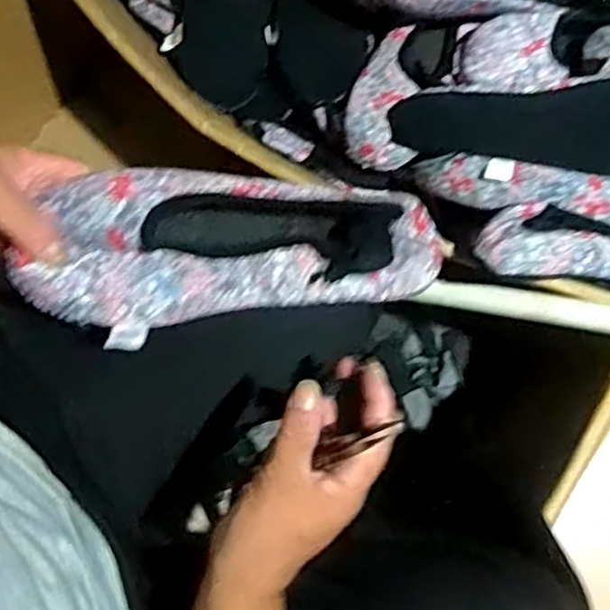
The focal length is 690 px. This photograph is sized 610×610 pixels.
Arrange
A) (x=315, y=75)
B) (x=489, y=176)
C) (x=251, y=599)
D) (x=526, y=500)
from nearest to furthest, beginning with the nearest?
(x=251, y=599)
(x=526, y=500)
(x=489, y=176)
(x=315, y=75)

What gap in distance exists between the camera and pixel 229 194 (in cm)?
41.4

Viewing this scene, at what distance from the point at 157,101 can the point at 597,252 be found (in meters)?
0.598

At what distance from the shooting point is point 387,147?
656mm

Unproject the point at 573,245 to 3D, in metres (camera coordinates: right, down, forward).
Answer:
(0.222, -0.049, 0.568)

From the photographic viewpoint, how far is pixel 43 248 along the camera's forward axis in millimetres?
391

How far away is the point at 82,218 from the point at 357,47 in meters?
0.414

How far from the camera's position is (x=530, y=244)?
56.5 centimetres

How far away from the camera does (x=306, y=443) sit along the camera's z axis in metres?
0.386

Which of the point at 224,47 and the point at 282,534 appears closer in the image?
the point at 282,534

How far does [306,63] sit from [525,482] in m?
0.458

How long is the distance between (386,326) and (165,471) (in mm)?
374

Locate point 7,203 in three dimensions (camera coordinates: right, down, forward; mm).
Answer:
(-165, -57, 379)

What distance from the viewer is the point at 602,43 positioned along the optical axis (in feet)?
2.044

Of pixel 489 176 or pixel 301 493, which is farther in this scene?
pixel 489 176

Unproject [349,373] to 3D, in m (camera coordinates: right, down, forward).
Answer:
(0.028, 0.043, 0.436)

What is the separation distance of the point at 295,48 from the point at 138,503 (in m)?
0.477

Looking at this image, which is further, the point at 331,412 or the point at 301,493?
the point at 331,412

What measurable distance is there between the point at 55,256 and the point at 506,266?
13.82 inches

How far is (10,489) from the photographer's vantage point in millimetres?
415

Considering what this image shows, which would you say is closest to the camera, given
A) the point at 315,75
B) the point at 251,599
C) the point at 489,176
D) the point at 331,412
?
the point at 251,599

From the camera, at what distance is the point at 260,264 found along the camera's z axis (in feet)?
1.342

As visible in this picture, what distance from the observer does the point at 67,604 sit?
38.5 centimetres
